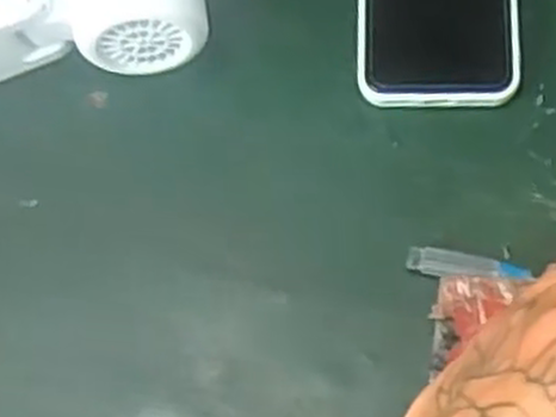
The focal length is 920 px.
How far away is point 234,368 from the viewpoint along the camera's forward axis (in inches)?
15.30

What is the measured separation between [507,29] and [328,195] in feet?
0.377

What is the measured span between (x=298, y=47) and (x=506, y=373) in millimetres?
207

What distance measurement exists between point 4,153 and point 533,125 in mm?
246

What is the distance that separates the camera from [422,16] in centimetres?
43.0

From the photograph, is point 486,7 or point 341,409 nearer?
point 341,409

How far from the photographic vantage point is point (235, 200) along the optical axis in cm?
41.3

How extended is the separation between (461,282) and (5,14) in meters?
0.227

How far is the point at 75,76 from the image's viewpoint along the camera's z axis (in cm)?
44.6

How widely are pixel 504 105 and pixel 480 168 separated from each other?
3.2 cm

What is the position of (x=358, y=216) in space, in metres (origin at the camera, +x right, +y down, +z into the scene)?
(0.036, 0.004, 0.409)

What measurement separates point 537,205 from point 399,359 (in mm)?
94

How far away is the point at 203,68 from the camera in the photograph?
43.3cm

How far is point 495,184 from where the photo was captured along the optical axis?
0.410m

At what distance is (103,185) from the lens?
0.426 meters

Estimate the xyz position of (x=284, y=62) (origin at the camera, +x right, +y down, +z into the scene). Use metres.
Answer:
(0.004, -0.068, 0.433)

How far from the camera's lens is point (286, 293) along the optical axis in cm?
39.9

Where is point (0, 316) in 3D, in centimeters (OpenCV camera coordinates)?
(-12.0, 4.7, 40.8)

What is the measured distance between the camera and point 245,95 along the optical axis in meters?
0.427

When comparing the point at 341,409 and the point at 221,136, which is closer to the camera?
the point at 341,409
